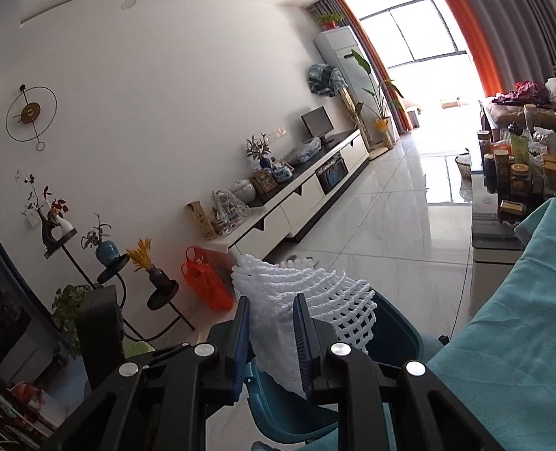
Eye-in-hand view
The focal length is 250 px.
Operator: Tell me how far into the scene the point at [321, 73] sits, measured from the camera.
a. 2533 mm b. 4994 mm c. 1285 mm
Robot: a
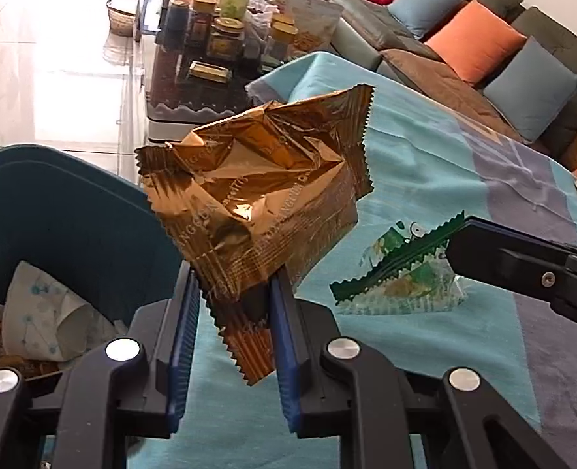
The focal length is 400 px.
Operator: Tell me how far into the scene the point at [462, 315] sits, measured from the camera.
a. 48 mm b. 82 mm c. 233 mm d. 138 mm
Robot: c
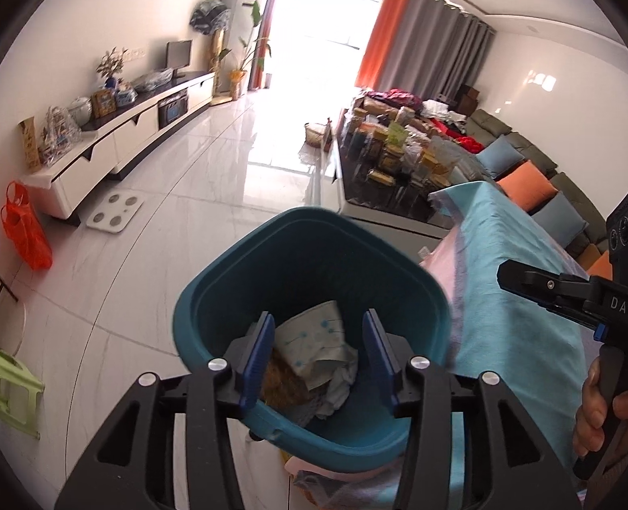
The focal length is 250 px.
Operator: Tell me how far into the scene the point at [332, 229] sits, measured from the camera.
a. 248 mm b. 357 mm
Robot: a
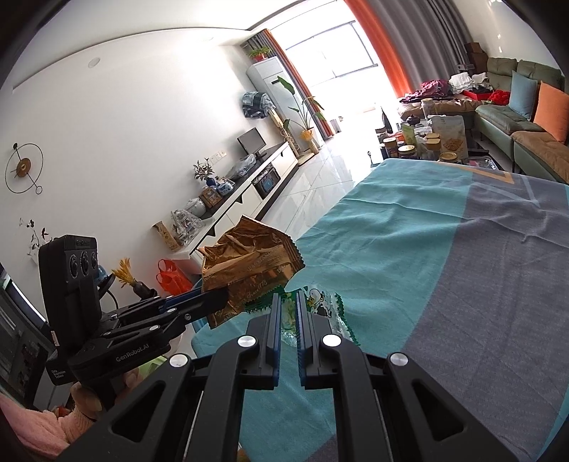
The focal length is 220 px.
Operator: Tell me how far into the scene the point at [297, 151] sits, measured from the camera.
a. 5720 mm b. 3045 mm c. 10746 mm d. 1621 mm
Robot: b
